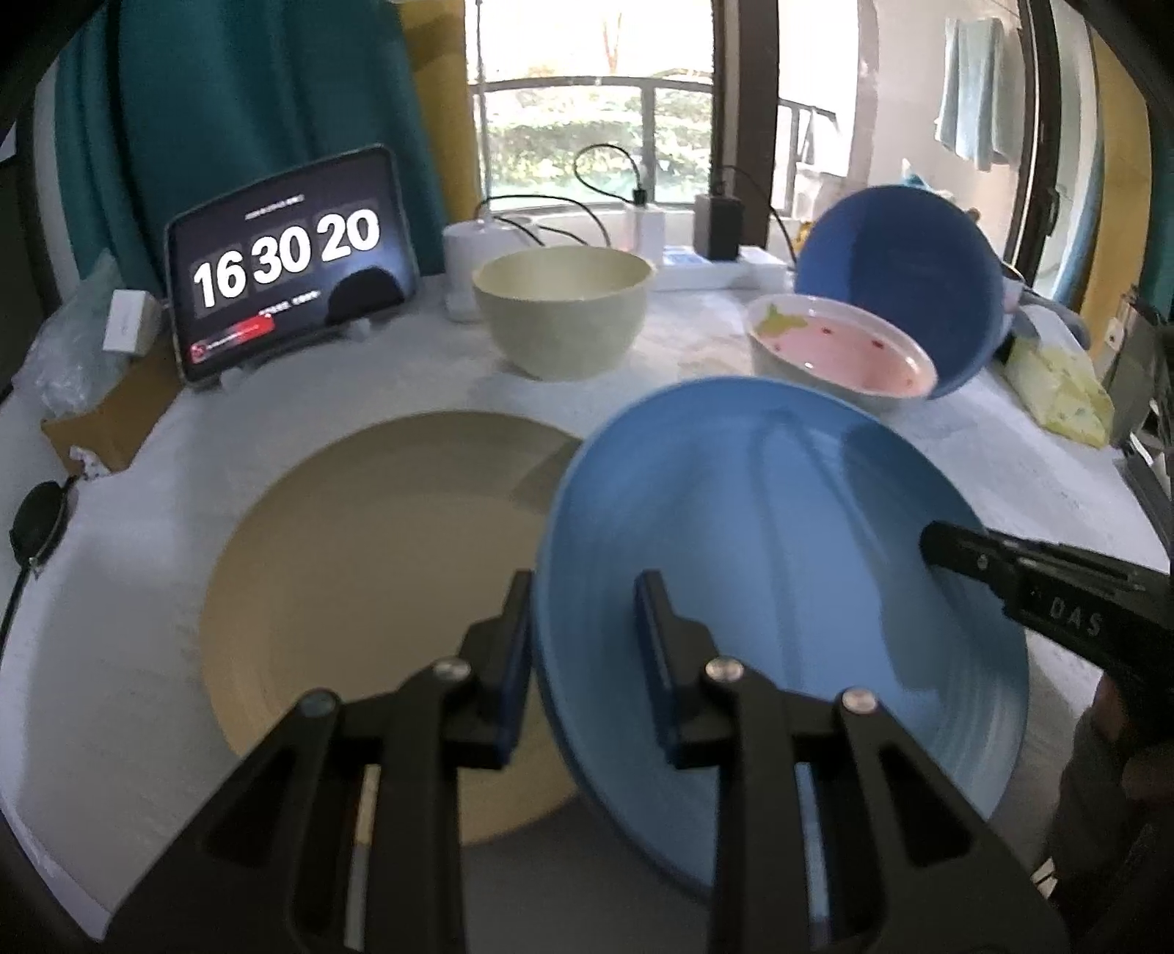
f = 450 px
Measure the width of the cream bowl from the image. Reply in plain English. -> About 0.098 meters across.
Please estimate how far the cream bowl at <562, 309> lies from the light blue plate at <771, 558>. Reply in plain English. -> That's roughly 0.163 meters.
Which is nearer in depth, the tablet clock or the light blue plate at <771, 558>? Reply in plain English. -> the light blue plate
Work out how far the tan plate at <367, 573> is from the camera's viewpoint. Reply in plain English. -> Somewhere near 0.173 meters.
Report the depth value at the cream bowl. Reply in plain English. -> Looks like 0.230 meters.
